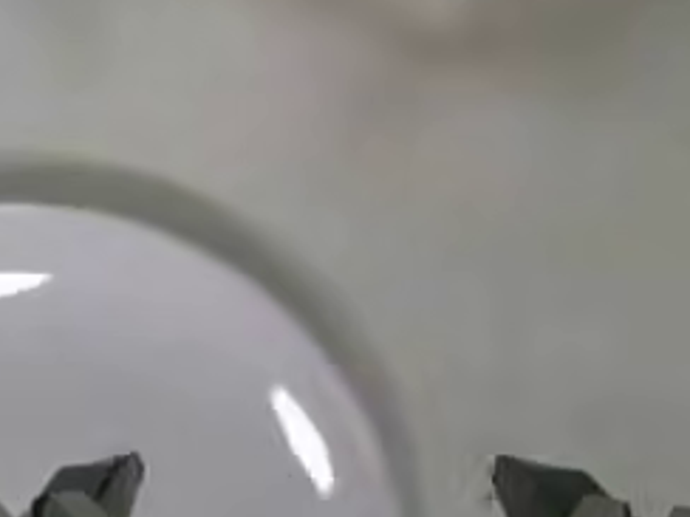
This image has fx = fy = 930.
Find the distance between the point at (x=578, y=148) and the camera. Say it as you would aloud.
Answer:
Forty-six centimetres.
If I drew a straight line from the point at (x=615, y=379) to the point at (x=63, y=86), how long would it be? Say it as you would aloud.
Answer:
Twenty-nine centimetres.
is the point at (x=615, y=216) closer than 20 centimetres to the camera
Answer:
No.
